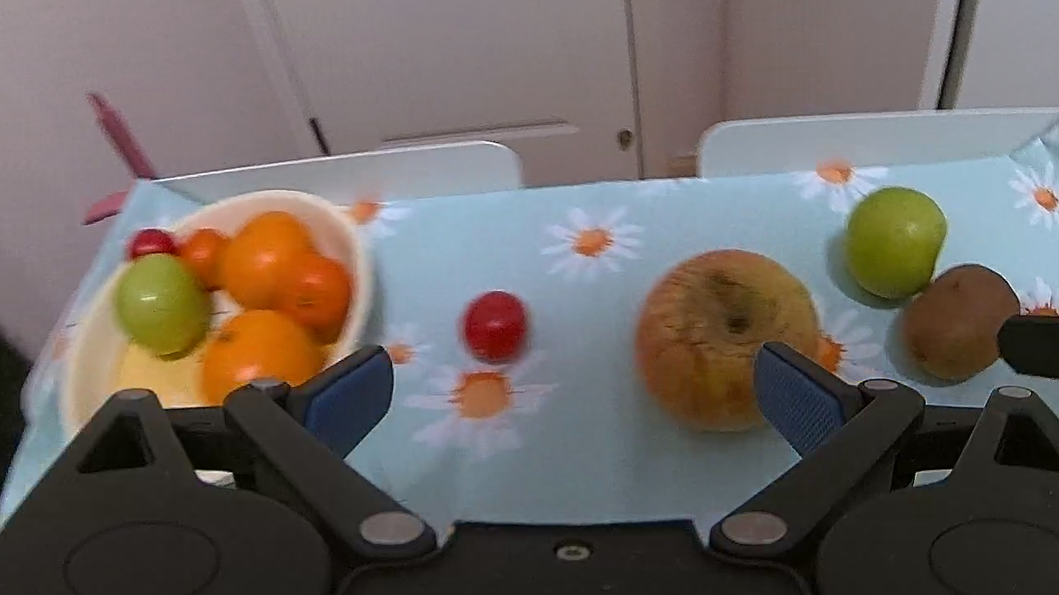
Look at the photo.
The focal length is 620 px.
- Estimate the true distance between the brownish fruit located at [723, 303] and the green apple located at [165, 310]. Give it in inches.
- Best guess: 11.1 inches.
- Hey, how wide's the red tomato located at [494, 325]? Give it in inches.
- My estimate is 1.2 inches.
- How much distance separates the camera from the green apple located at [165, 310]? Give it in inches.
- Maybe 10.9 inches.
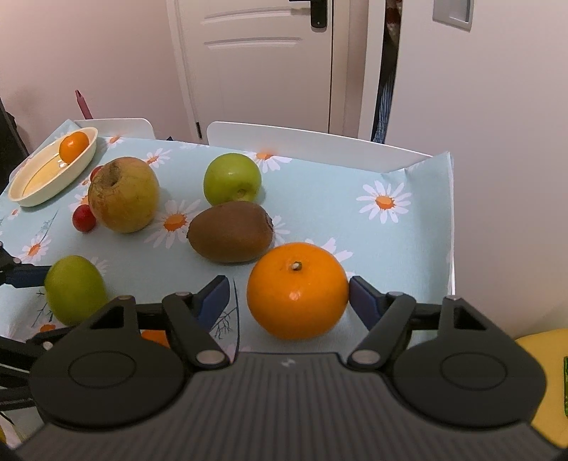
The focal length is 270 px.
- Estimate the true distance between the orange located at [298, 287] and the green fruit located at [75, 292]. Give it in inches.
- Best guess: 6.0 inches.
- Hey, how wide's the orange located at [298, 287]? Give it in inches.
- My estimate is 2.0 inches.
- How much distance separates the camera from the green fruit located at [75, 292]? Give it in inches.
- Maybe 5.3 inches.
